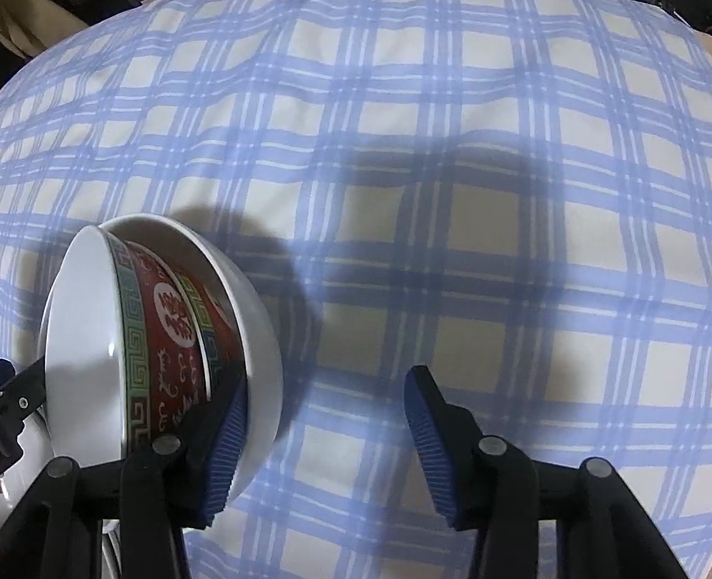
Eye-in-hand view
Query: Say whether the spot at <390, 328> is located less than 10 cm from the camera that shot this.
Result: No.
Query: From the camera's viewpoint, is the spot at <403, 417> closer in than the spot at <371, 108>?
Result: Yes.
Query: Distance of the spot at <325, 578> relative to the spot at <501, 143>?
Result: Approx. 22.2 cm.
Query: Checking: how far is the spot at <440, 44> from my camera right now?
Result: Approx. 17.4 cm.
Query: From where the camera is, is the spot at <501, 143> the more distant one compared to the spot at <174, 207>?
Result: No.
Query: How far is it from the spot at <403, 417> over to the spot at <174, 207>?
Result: Approx. 15.5 cm.
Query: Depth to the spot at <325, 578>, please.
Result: Approx. 14.4 cm.
